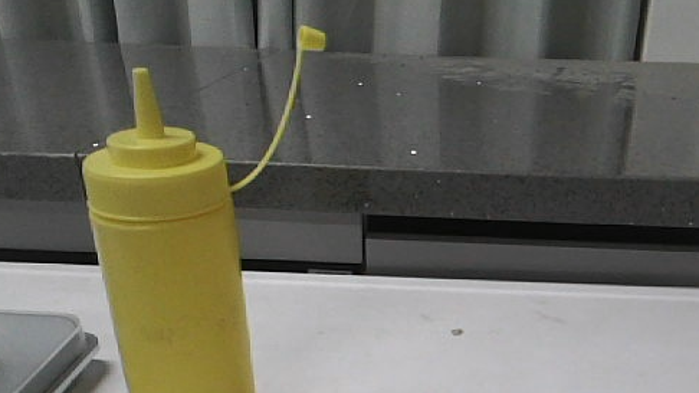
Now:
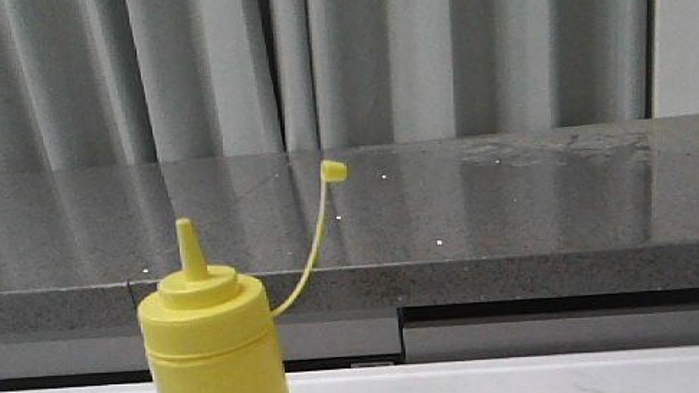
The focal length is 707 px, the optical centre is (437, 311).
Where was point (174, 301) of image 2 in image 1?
[124, 157]
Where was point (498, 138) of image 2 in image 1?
[482, 61]
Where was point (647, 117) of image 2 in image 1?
[636, 60]
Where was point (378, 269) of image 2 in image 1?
[347, 171]
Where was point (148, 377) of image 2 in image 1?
[92, 257]
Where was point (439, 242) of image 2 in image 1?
[412, 151]
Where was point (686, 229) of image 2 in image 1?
[666, 166]
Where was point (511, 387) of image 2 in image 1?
[471, 308]
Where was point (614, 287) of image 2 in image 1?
[587, 217]
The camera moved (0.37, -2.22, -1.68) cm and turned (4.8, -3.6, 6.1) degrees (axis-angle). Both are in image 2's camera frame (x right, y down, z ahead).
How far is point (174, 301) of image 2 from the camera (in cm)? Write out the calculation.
Match in image 1: (124, 157)
Lens distortion: small
Without the rotation = (124, 157) rotated by (-4.8, 3.6, -6.1) degrees = (168, 251)
Shift in y = 251 − 301 = -50 px
Pixels from centre = 251 − 311 = -60 px
Depth = (focal length × move down − pixels from centre × move ahead) ÷ shift = (707 × (-2.22) − (-60) × (-1.68)) ÷ (-50) = (-1569.54 − 100.8) ÷ (-50) = -1670.34 ÷ (-50) = 33.4 cm
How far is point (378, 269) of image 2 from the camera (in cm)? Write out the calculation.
Match in image 1: (347, 171)
Lens distortion: small
Without the rotation = (347, 171) rotated by (-4.8, 3.6, -6.1) degrees = (382, 240)
Shift in y = 240 − 269 = -29 px
Pixels from centre = 240 − 311 = -71 px
Depth = (focal length × move down − pixels from centre × move ahead) ÷ shift = (707 × (-2.22) − (-71) × (-1.68)) ÷ (-29) = (-1569.54 − 119.28) ÷ (-29) = -1688.82 ÷ (-29) = 58.2 cm
